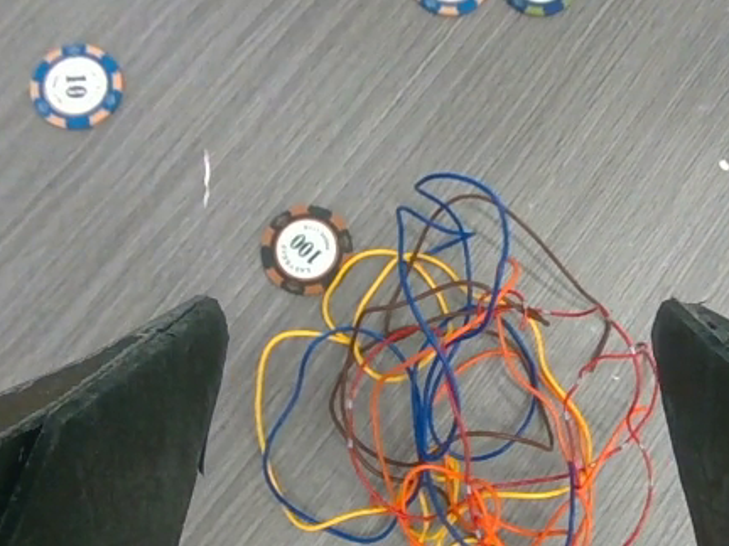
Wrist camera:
gripper opening for the poker chip at x=78, y=83:
0.04m
the poker chip at x=78, y=83 distance to camera:
0.33m
